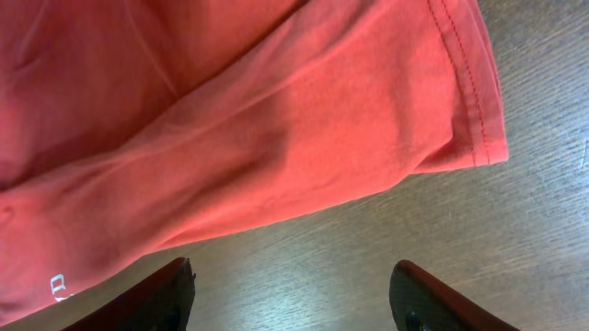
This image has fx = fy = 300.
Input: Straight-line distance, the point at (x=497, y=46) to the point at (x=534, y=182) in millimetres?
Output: 77
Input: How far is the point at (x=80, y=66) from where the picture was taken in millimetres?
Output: 237
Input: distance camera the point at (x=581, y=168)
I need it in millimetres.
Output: 155
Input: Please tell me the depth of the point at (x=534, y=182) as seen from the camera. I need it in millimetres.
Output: 164
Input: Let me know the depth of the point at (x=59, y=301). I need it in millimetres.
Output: 353
